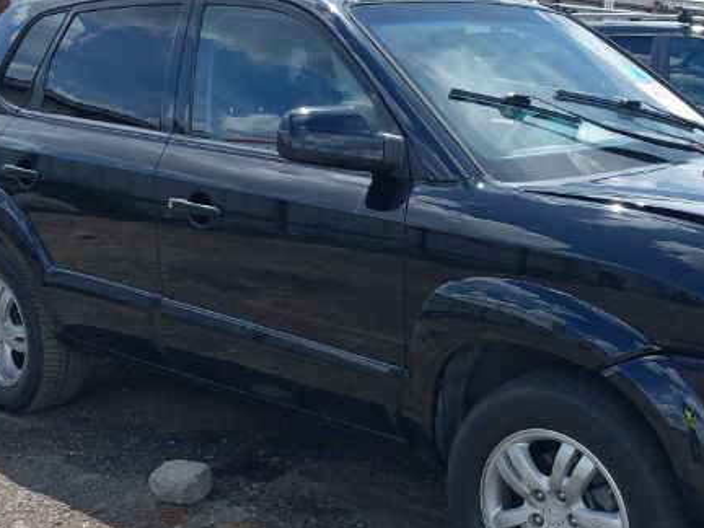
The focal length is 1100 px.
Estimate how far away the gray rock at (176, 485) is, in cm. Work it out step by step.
Opposite edges: (147, 482), (212, 482)
Physical size ≈ 24.9 cm
Size in pixels = 212 - 147 = 65 px
Depth = focal length · physical size / size in pixels = 1100 · 24.9 / 65 = 421.4 cm
